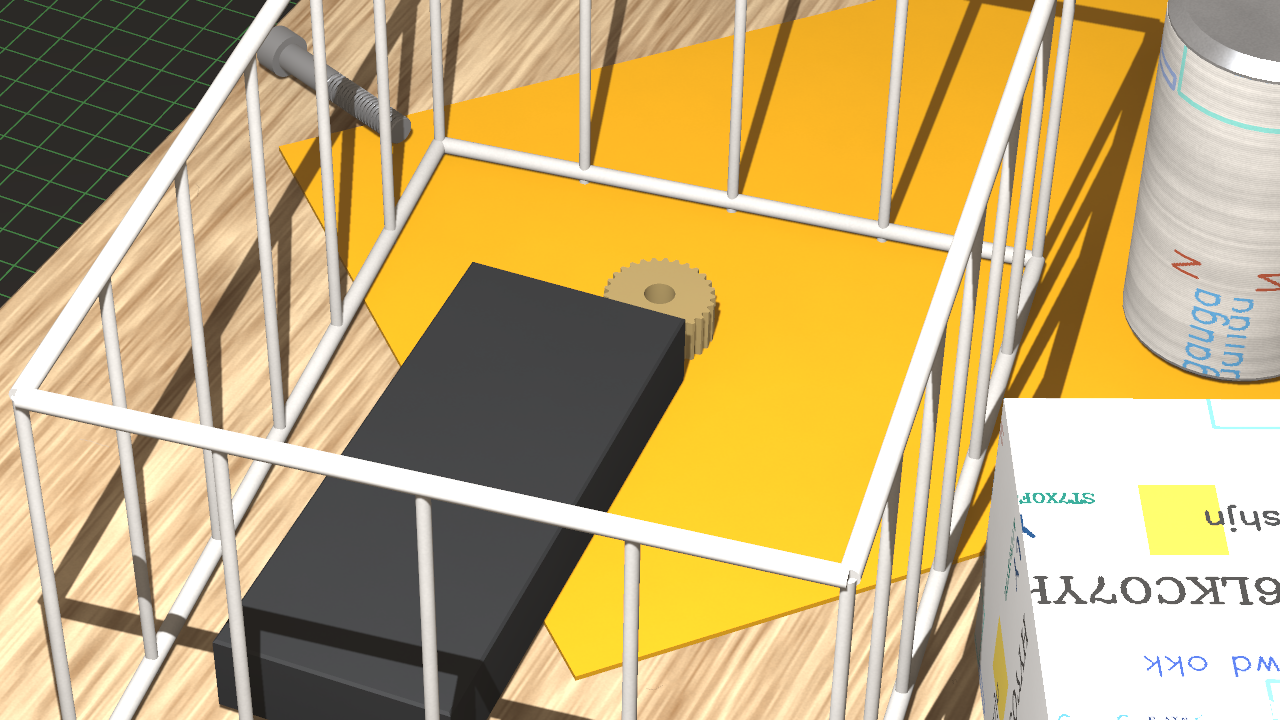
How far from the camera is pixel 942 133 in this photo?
3.524 ft

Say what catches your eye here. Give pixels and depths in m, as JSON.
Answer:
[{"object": "box", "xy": [474, 417], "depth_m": 0.926}]

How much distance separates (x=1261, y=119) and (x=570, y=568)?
0.777 feet

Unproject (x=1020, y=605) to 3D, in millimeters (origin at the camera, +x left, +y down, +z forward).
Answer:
(-97, 62, 805)

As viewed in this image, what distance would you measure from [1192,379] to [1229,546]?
7.50 inches

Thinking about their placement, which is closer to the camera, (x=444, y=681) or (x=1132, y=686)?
(x=1132, y=686)

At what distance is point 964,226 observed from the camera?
0.802 meters

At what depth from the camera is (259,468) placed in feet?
3.077

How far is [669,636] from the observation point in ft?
2.947

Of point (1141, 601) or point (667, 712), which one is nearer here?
point (1141, 601)

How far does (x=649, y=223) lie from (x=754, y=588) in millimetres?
168

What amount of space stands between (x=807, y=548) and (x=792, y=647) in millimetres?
38

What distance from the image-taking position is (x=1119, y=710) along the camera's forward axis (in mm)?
757

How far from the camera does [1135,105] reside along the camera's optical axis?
3.568ft

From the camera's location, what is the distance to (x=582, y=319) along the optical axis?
0.959m

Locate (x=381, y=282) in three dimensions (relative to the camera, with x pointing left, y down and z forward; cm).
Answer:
(8.2, -2.5, 101.2)

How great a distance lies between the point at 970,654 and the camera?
2.944ft

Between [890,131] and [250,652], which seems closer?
[250,652]
